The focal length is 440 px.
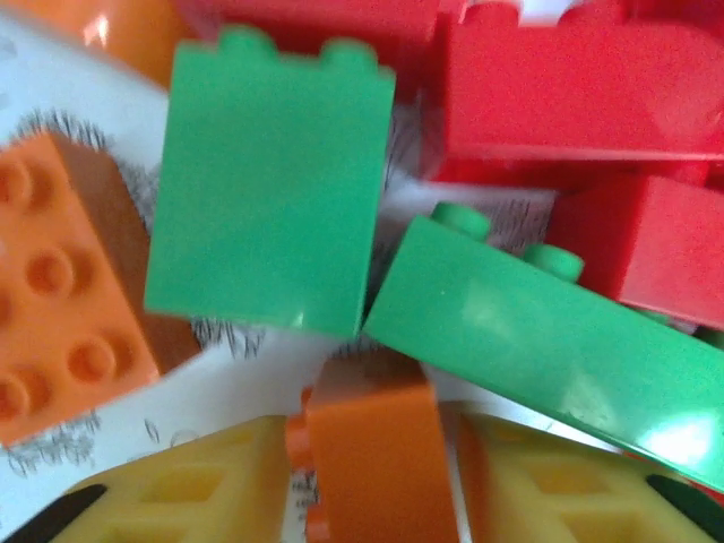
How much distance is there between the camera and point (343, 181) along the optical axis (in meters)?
0.06

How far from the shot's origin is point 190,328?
9.4 cm

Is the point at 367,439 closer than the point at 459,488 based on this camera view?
Yes

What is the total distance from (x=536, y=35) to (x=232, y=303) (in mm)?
58

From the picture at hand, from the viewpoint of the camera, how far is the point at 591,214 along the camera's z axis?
75mm

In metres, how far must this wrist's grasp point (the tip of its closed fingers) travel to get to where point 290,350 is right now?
0.03

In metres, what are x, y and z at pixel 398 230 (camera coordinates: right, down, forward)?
(0.007, -0.009, 0.094)

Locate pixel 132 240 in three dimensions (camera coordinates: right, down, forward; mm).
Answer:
(-46, -6, 86)

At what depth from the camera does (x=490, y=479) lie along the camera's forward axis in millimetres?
71

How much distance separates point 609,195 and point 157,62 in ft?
0.28

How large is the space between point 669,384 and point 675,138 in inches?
1.39

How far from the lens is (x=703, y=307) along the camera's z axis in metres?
0.06

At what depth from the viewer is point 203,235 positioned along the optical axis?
0.06 meters

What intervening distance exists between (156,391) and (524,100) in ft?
0.30

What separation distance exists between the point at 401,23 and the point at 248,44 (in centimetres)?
2.2

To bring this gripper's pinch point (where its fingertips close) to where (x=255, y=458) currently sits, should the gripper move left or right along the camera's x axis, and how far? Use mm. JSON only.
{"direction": "left", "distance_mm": 20}

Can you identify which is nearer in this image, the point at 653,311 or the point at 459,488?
the point at 653,311

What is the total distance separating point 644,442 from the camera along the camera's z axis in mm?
63

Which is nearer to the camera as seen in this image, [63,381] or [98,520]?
[98,520]

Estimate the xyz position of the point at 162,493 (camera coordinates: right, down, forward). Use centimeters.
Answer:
(-3.2, 3.5, 6.8)

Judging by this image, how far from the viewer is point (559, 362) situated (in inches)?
2.51

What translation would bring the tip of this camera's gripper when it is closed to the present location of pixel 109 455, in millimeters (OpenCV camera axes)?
(-59, 6, 3)

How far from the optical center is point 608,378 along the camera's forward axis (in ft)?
0.21
